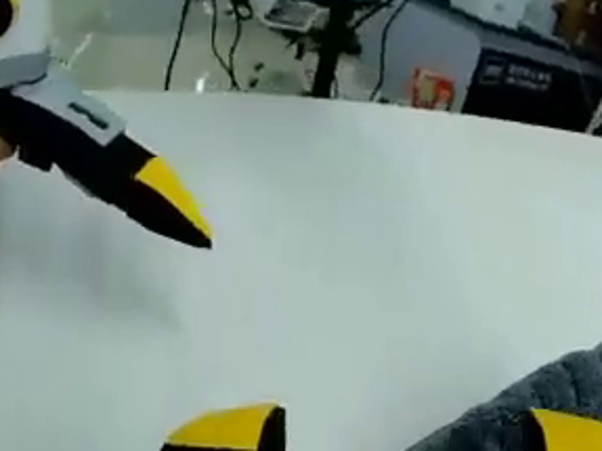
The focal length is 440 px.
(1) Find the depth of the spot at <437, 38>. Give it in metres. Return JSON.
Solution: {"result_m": 2.014}
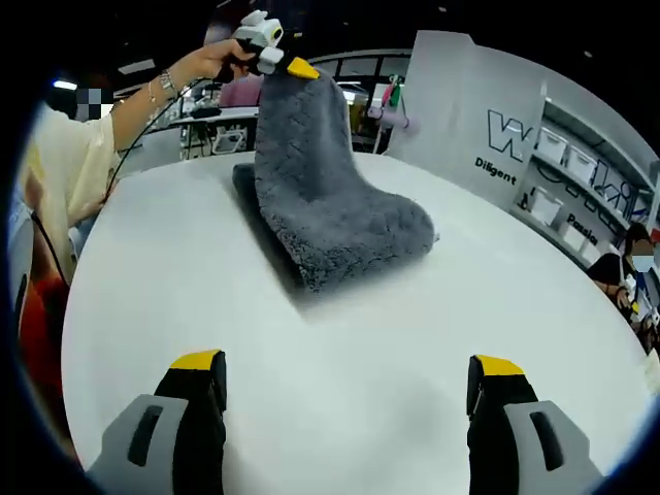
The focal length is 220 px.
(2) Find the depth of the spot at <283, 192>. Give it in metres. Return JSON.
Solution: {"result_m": 0.251}
